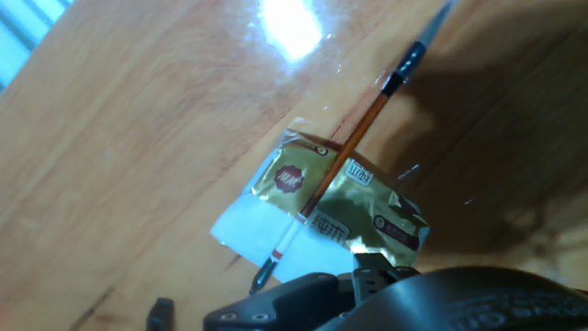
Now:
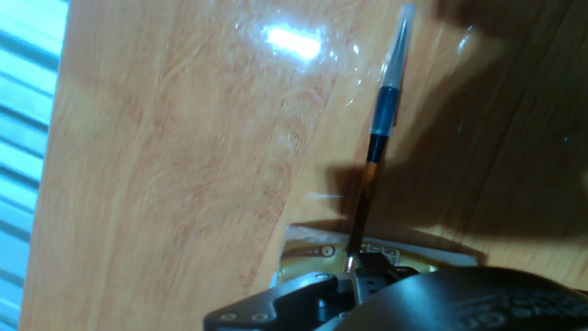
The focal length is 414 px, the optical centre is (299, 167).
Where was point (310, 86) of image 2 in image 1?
[357, 20]
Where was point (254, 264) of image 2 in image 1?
[239, 152]
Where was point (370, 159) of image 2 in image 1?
[384, 92]
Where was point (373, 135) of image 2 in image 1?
[394, 73]
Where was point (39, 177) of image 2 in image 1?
out of view
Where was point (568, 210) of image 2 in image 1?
[497, 197]
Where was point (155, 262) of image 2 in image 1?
[150, 117]
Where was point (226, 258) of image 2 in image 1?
[217, 138]
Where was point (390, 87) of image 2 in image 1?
[421, 43]
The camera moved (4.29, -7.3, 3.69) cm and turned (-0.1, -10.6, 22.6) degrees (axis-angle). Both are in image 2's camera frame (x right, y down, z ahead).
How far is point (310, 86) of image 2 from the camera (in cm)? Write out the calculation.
In image 1: (357, 20)
Lens distortion: small
With the camera's turn undone = (357, 20) rotated by (0.1, 10.6, -22.6) degrees = (372, -12)
Shift in y = -12 − 86 = -98 px
Pixels from centre = -12 − 167 = -179 px
Depth = (focal length × move down − pixels from centre × move ahead) / shift = (414 × (-7.3) − (-179) × 3.69) / (-98) = (-3022.2 − (-660.51)) / (-98) = -2361.69 / (-98) = 24.1 cm
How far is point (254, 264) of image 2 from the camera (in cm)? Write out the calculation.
In image 1: (239, 152)
Lens distortion: small
With the camera's turn undone = (239, 152) rotated by (0.1, 10.6, -22.6) degrees = (313, 161)
Shift in y = 161 − 264 = -103 px
Pixels from centre = 161 − 167 = -6 px
Depth = (focal length × move down − pixels from centre × move ahead) / shift = (414 × (-7.3) − (-6) × 3.69) / (-103) = (-3022.2 − (-22.14)) / (-103) = -3000.06 / (-103) = 29.1 cm
